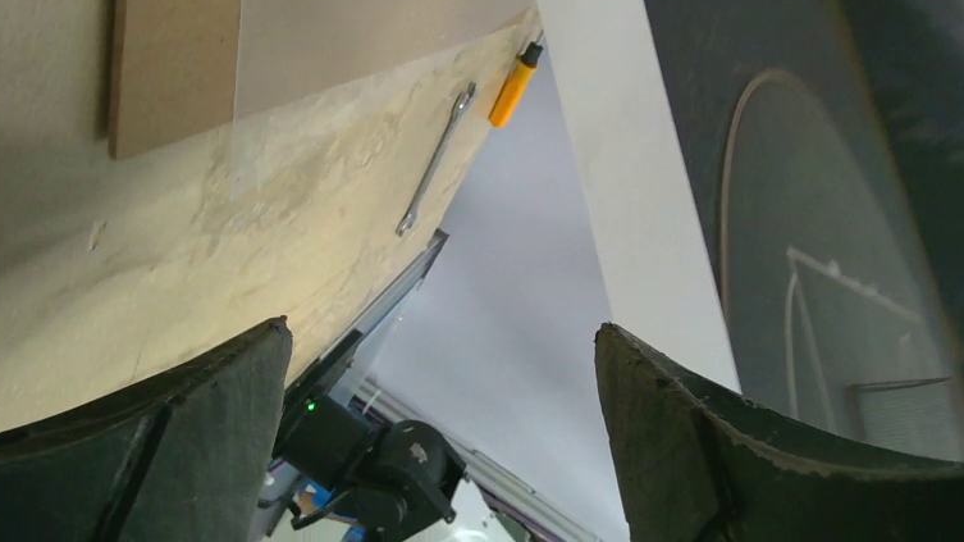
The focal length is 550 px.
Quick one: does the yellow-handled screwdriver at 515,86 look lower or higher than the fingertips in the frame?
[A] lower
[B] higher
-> B
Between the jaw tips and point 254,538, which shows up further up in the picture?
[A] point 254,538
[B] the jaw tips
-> B
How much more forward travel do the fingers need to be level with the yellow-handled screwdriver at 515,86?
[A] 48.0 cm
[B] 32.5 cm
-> B
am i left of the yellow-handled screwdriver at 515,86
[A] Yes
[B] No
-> A
